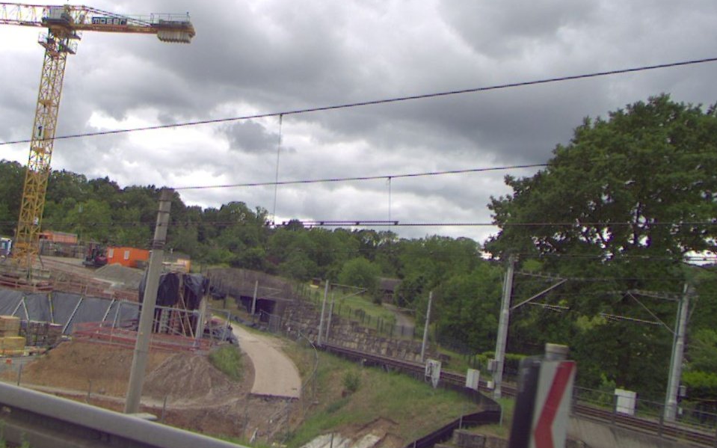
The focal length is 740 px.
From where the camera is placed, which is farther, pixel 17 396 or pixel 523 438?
pixel 17 396

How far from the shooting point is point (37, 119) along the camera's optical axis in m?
74.8

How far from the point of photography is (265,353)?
187ft

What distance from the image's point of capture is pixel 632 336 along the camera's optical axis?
5201cm

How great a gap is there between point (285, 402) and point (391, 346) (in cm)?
2859

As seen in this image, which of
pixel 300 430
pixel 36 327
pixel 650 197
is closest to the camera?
pixel 300 430

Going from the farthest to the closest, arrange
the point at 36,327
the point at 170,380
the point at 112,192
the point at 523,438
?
the point at 36,327 > the point at 170,380 > the point at 523,438 > the point at 112,192

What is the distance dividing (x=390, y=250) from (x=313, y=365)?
43.1 meters

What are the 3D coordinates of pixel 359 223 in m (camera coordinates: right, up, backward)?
(-0.03, 0.00, -9.31)

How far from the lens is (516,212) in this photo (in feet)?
182

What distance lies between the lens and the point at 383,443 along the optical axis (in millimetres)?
33322

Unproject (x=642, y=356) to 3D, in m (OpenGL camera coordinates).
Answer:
(18.86, -8.75, -53.48)

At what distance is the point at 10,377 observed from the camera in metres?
41.8

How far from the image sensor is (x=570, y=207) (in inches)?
2028

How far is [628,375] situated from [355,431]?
24728 millimetres

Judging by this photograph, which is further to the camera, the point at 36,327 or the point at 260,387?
the point at 36,327

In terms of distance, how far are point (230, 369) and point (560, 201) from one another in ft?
76.1

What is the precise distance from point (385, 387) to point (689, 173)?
70.7 feet

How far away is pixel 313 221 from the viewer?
31.5ft

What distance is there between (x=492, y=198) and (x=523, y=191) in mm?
6343

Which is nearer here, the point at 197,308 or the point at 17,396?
the point at 17,396

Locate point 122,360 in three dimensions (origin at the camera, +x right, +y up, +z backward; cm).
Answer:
(-1517, -837, -4528)

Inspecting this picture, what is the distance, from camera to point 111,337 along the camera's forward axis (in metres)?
46.2
